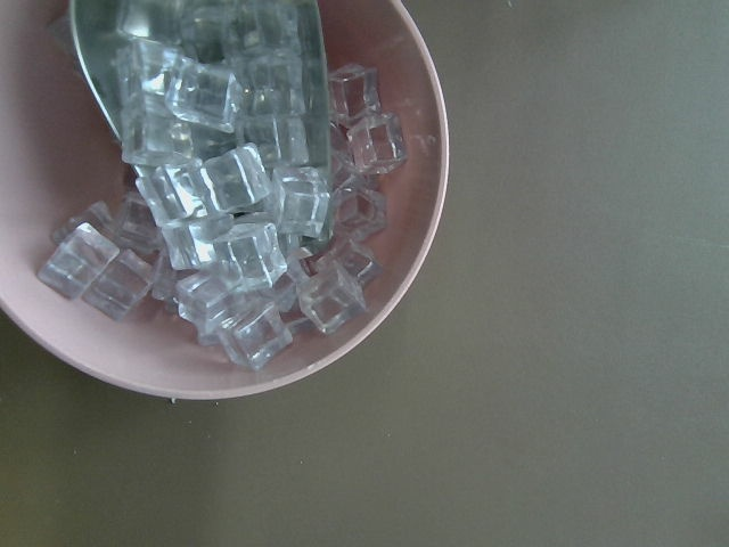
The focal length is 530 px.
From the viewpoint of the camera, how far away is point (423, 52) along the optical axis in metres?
0.213

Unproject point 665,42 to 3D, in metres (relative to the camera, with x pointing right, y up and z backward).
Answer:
(0.182, 0.139, -0.318)

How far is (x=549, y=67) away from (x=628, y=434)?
9.09 inches

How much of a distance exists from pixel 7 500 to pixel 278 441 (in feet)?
0.525

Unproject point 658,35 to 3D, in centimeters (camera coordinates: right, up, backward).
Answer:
(17.7, 14.3, -31.8)

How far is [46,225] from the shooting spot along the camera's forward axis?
0.248 metres

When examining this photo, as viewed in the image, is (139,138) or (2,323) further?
(2,323)

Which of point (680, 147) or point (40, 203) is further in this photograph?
point (680, 147)

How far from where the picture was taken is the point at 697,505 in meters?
0.335

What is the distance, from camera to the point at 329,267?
0.241 meters

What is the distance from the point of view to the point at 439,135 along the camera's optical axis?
0.719 feet

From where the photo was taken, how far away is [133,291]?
24.8 cm

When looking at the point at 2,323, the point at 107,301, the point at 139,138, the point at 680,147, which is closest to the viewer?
the point at 139,138

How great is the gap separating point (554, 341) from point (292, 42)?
227 millimetres

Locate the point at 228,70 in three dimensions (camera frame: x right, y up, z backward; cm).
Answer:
(-5.6, 8.2, -21.5)

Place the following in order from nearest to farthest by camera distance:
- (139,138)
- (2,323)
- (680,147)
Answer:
(139,138) → (2,323) → (680,147)

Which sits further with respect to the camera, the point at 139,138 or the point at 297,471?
the point at 297,471

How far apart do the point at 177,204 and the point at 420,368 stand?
0.565 ft

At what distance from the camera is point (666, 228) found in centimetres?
32.4

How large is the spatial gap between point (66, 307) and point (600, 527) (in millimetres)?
331

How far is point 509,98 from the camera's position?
313 mm

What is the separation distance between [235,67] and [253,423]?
19.9 centimetres

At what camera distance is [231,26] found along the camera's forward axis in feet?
0.714
